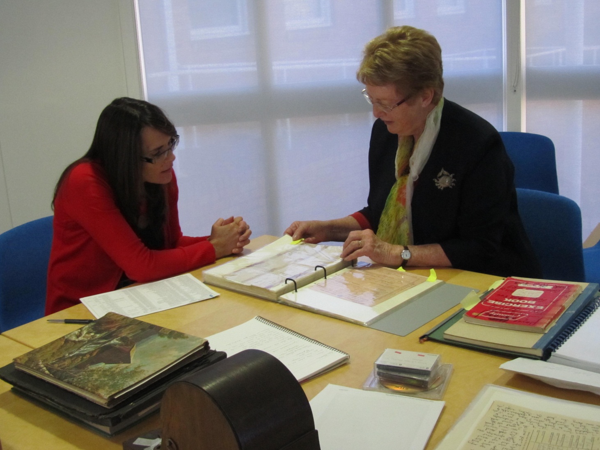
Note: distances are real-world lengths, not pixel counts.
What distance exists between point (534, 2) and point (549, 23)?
0.53 ft

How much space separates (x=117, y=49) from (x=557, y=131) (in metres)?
2.63

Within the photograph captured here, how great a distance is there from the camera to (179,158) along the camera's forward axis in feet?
11.0

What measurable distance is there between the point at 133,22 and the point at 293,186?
4.40 ft

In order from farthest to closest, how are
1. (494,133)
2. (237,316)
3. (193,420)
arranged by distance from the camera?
1. (494,133)
2. (237,316)
3. (193,420)

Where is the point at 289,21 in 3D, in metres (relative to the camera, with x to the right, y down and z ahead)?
(-0.06, -1.22, 3.34)

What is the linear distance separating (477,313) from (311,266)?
582 mm

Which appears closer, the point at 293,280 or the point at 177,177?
the point at 293,280

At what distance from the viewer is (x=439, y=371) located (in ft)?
3.40

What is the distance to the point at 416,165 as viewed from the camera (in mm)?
1846

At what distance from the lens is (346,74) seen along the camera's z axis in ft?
11.4

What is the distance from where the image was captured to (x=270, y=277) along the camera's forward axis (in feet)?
5.27

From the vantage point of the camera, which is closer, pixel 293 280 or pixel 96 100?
pixel 293 280

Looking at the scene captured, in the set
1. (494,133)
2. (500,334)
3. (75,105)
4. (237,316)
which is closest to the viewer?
(500,334)

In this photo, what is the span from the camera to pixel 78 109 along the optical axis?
10.0 ft

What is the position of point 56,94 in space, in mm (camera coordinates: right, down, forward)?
(-1316, -702, 2994)

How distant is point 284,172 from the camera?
11.7 ft

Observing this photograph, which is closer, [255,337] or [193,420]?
[193,420]

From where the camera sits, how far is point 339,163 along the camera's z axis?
142 inches

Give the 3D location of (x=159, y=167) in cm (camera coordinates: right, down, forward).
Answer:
(-48, -20, 190)

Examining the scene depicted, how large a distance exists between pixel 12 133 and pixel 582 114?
10.6 ft

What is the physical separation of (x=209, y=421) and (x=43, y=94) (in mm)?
2776

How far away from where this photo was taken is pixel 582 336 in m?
1.10
